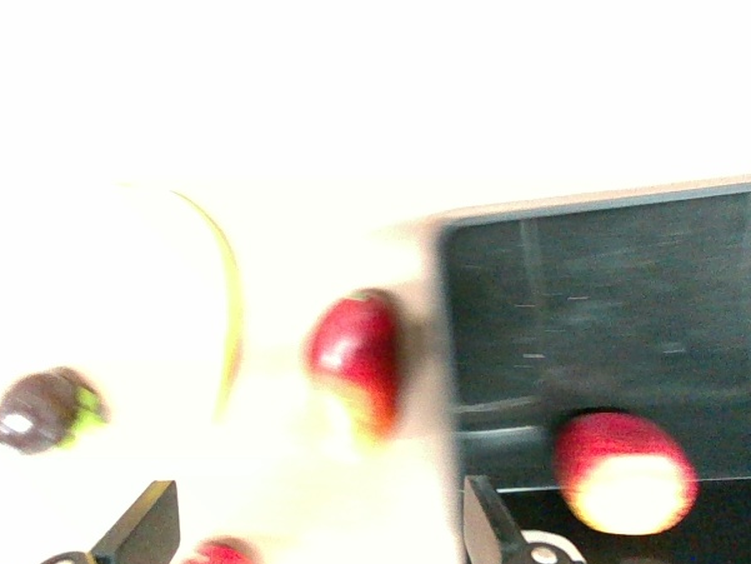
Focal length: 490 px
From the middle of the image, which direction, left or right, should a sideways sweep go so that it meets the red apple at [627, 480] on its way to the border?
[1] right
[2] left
1
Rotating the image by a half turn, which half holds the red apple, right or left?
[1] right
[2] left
2
